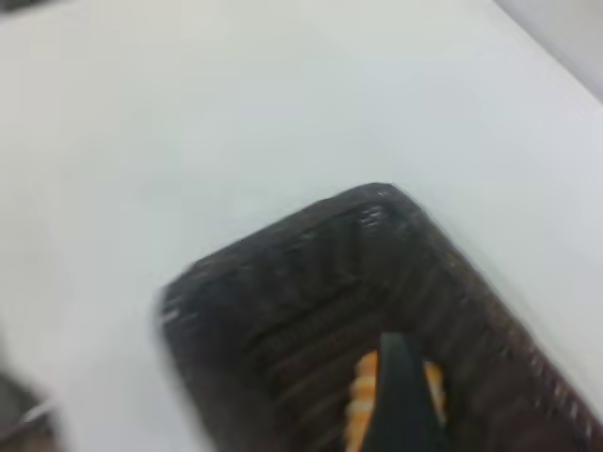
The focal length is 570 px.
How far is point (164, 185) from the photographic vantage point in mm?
521

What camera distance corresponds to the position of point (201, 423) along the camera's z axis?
1.055 ft

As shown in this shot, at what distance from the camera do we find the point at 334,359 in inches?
16.58

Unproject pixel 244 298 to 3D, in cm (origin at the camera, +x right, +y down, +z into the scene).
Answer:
(-3.6, 4.7, 39.6)

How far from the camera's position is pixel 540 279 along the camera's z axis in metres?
0.461

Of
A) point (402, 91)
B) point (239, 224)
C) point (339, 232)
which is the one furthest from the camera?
point (402, 91)

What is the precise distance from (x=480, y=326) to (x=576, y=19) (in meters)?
0.394

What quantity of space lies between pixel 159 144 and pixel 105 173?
56 mm

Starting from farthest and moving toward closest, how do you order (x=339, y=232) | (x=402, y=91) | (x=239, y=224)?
(x=402, y=91) > (x=239, y=224) > (x=339, y=232)

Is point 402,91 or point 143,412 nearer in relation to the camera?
point 143,412

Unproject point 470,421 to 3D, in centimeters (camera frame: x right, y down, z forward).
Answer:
(11.6, 12.8, 38.6)

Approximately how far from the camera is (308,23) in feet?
2.059

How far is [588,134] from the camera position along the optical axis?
21.04 inches

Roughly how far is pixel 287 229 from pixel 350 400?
0.130 metres

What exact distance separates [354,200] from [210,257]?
0.341 feet

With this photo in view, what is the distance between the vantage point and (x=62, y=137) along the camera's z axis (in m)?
0.553

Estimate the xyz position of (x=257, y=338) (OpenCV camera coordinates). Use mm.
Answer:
(-29, 80, 427)

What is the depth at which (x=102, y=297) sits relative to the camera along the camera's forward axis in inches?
18.44

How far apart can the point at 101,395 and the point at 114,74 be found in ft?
1.084

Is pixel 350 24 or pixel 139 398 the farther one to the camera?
pixel 350 24

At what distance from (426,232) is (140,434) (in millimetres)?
250

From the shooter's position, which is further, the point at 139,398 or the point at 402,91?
the point at 402,91

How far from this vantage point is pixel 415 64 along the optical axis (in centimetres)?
59.0
